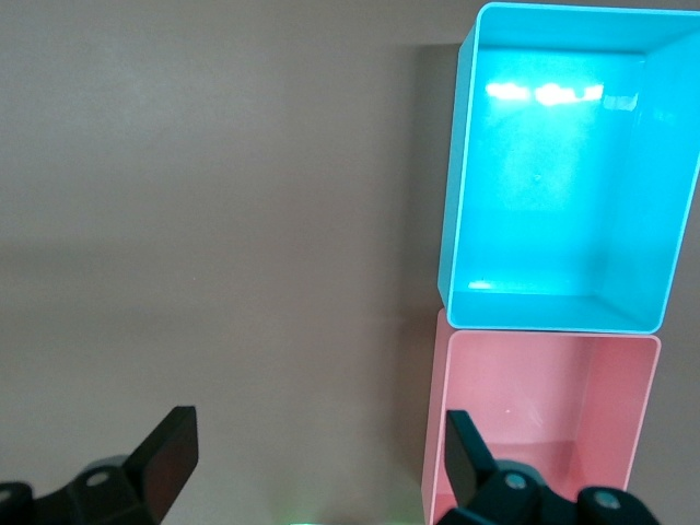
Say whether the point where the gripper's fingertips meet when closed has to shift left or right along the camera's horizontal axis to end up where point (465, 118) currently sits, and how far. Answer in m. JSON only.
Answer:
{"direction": "right", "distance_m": 0.124}

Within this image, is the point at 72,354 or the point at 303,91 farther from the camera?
the point at 72,354

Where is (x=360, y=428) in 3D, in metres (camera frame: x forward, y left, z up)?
(0.607, -0.011, -0.236)

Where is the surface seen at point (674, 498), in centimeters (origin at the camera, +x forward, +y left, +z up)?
(64.1, -49.0, -35.7)

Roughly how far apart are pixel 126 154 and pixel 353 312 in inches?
13.50

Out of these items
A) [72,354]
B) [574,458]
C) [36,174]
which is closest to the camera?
[36,174]

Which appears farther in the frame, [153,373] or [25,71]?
[153,373]

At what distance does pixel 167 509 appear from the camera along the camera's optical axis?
127 mm

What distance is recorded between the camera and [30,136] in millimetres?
503

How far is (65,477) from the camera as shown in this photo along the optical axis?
62.3cm

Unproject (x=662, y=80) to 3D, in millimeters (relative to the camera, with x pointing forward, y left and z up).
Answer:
(466, -344, 204)

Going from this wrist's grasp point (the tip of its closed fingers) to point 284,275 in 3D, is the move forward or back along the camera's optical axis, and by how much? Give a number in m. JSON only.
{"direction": "forward", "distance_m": 0.385}

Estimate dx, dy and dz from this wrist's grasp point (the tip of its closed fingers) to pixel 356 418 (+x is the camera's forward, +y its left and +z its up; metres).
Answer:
(0.439, -0.015, -0.160)

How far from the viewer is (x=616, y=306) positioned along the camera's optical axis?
0.52 m

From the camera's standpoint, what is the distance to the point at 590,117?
50.5cm

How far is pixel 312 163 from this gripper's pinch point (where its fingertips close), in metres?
0.40

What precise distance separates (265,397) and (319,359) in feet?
0.32

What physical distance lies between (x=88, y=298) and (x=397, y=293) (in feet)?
1.34

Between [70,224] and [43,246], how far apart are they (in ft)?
0.16

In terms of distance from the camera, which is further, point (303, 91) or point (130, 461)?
point (303, 91)

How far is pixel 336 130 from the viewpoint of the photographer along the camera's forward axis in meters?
0.51

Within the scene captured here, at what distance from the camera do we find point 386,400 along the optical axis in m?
0.60

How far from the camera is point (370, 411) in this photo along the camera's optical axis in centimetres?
60.0

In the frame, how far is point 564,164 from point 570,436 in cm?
39.2

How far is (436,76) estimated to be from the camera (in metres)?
0.49

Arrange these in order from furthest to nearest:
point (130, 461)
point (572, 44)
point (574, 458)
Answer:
point (574, 458)
point (572, 44)
point (130, 461)

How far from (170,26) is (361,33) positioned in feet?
0.71
